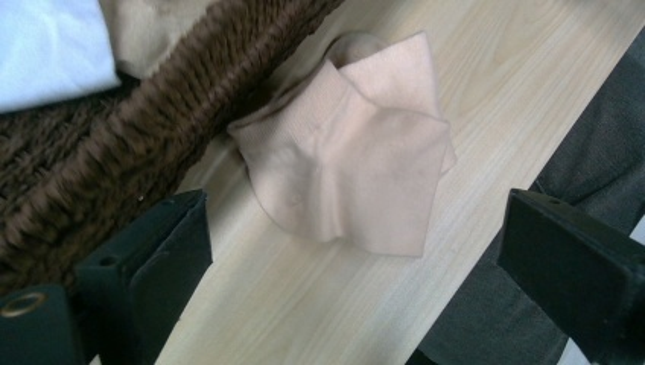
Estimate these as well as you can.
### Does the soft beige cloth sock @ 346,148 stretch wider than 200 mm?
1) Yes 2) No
2

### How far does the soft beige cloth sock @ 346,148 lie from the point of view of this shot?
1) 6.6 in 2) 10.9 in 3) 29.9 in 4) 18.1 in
1

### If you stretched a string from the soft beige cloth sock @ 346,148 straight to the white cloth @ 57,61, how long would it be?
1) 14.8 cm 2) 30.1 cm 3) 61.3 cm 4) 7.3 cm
1

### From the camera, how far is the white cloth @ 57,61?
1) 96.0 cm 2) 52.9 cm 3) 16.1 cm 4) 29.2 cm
3

